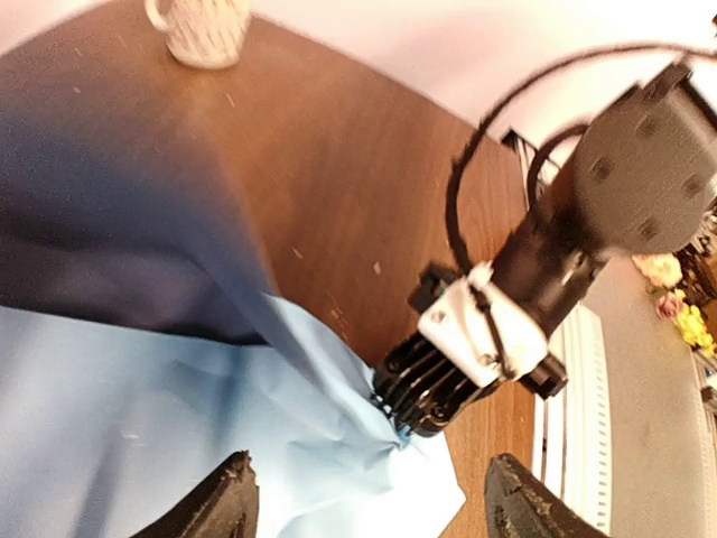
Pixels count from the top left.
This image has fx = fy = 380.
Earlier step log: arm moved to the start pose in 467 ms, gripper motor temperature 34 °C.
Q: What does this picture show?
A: A black and white robot gripper pinches blue fabric-like material over a brown wooden table, with a mug and some flowers toward the edges of the view.
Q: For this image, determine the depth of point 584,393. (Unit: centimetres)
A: 35.4 cm
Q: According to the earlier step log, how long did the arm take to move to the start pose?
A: 467 ms
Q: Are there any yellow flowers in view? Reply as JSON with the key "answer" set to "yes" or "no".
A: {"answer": "yes"}
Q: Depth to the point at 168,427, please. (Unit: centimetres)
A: 19.0 cm
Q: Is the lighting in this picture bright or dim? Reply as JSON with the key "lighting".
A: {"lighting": "bright"}
